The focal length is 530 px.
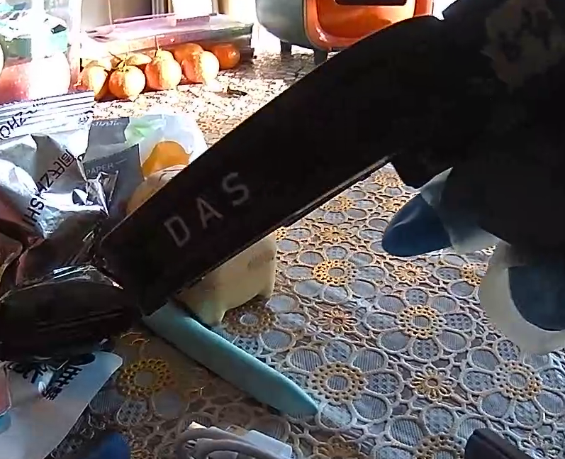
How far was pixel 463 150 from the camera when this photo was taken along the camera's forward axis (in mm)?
102

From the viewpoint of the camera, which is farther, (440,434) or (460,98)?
(440,434)

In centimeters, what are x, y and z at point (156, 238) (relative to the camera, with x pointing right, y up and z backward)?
(-2.5, -0.1, -10.3)

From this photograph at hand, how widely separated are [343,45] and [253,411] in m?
0.522

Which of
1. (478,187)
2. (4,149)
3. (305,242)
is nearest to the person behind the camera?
(478,187)

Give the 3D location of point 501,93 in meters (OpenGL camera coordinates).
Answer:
(0.040, 0.026, -0.090)

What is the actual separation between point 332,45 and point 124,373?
50.6 cm

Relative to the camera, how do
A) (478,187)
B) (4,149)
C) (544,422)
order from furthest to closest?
(4,149) > (544,422) > (478,187)

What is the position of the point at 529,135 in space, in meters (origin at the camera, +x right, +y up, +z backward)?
(0.050, 0.020, -0.100)

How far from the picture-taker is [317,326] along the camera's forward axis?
0.204 m

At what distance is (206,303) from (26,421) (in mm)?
81

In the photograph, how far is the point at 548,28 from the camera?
0.265ft

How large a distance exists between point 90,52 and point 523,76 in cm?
54.6

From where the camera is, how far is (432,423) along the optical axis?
162 mm

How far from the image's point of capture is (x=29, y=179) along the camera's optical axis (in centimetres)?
20.8

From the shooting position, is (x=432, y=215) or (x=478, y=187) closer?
(x=478, y=187)

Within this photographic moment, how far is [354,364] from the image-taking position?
0.610ft

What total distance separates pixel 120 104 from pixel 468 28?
448 millimetres

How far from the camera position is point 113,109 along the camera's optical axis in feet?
1.555

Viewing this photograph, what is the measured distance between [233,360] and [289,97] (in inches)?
4.34

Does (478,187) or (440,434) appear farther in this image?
(440,434)

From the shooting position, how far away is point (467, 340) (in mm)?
196

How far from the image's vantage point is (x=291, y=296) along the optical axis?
22.2 cm
